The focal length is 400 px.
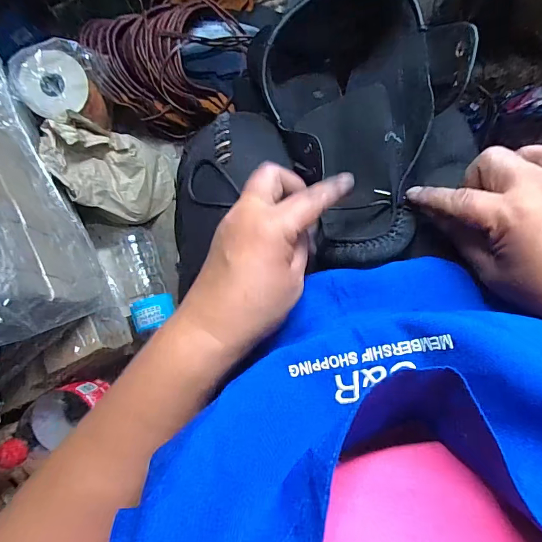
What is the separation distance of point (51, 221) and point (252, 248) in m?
0.401

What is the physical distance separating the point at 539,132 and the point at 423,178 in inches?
17.69

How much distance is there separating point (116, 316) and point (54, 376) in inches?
4.53

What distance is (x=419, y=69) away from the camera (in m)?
0.292

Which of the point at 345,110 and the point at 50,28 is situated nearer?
the point at 345,110

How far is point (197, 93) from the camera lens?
73.4 centimetres

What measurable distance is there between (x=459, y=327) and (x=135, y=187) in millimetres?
640

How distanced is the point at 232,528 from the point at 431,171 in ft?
0.902

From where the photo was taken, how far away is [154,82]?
0.718 meters

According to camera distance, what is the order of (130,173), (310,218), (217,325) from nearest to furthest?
(217,325) → (310,218) → (130,173)

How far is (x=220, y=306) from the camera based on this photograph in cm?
23.4

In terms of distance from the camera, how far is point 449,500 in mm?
143

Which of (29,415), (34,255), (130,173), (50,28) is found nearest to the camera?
(34,255)

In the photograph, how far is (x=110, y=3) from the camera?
731 mm

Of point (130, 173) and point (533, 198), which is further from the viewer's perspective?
point (130, 173)

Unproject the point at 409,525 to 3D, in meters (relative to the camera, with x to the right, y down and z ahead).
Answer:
(0.052, 0.096, 0.142)

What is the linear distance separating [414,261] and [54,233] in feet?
1.473

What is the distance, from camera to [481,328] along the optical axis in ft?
0.569

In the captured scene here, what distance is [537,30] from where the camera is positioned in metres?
0.442

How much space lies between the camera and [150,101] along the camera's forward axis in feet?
2.486

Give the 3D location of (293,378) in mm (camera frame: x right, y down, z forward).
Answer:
(12, 57, 206)

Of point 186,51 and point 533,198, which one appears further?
point 186,51

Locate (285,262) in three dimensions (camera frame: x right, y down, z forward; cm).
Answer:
(0.9, -0.5, 24.5)
